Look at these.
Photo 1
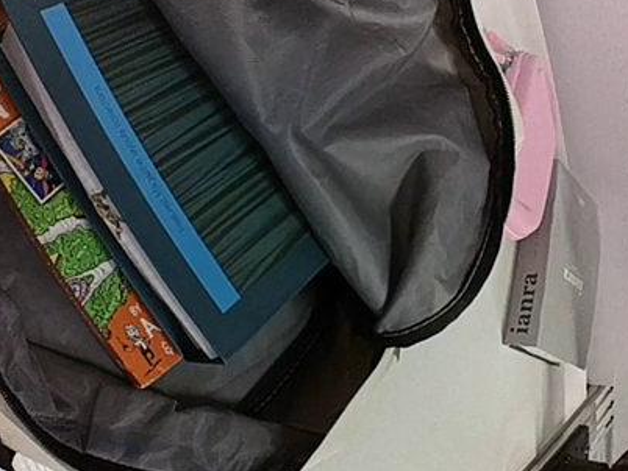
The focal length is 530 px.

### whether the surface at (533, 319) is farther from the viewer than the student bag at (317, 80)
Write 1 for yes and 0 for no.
1

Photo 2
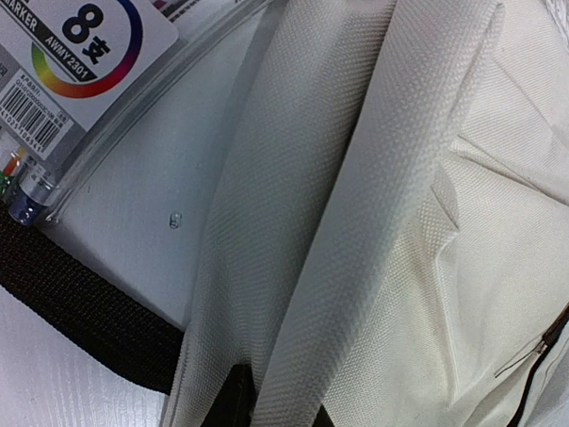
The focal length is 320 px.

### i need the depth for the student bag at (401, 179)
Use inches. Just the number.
2.3

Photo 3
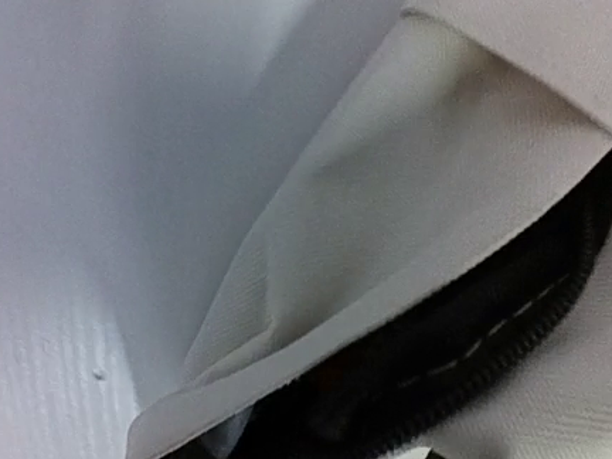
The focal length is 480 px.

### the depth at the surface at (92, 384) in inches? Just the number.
5.3

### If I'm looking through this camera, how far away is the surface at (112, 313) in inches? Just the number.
5.2

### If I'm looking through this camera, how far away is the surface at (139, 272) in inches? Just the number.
5.2

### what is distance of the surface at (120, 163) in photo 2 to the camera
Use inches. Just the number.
3.0

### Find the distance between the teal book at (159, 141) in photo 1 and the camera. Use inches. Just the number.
8.0

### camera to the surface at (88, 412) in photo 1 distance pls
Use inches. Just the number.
8.7

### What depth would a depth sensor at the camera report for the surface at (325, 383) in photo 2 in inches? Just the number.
2.4

